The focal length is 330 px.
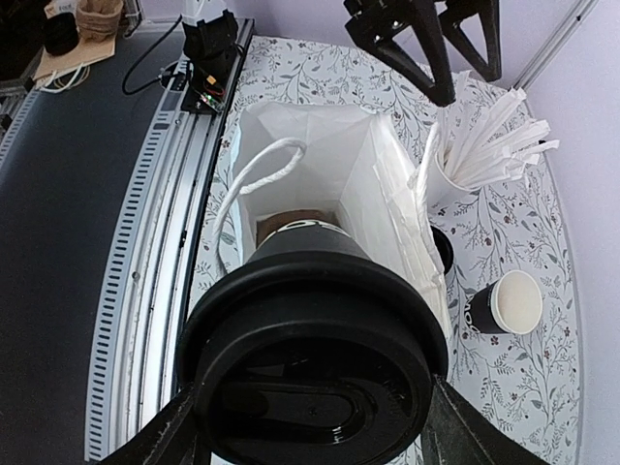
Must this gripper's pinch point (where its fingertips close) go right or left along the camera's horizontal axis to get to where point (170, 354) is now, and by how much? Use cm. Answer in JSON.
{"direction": "left", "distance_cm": 18.9}

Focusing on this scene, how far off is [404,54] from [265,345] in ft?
0.677

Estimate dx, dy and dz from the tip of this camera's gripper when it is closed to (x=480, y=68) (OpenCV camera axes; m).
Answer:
(0.138, -0.186, 0.131)

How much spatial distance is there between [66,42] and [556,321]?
120.8cm

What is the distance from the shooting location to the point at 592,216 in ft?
1.666

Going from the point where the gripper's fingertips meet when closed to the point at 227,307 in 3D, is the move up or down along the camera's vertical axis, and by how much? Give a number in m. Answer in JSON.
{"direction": "up", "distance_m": 0.031}

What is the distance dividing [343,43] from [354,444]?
817mm

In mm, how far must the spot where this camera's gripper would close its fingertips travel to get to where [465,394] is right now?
447

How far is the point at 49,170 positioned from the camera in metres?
0.462

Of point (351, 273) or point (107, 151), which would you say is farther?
point (107, 151)

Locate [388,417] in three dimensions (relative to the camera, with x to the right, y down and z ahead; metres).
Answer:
(0.022, 0.053, 0.082)

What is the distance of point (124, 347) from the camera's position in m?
0.385

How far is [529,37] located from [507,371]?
0.762 m

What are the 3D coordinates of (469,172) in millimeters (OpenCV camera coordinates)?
(217, -79, 414)

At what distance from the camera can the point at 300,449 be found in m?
0.083

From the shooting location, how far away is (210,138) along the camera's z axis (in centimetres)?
52.5

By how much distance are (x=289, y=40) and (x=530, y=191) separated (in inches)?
24.24

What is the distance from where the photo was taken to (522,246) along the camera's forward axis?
532 millimetres

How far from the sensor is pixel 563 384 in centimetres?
44.0

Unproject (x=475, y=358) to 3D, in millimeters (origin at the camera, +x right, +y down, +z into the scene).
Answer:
(254, 200, 444)

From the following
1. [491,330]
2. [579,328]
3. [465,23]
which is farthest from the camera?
[465,23]

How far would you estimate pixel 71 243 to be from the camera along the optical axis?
0.424 metres

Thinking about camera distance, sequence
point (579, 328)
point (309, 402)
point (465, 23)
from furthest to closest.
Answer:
point (465, 23)
point (579, 328)
point (309, 402)

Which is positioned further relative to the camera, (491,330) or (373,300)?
(491,330)

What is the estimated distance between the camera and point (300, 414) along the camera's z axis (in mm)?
82

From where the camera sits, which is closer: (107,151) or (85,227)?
(85,227)

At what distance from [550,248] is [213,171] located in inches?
25.57
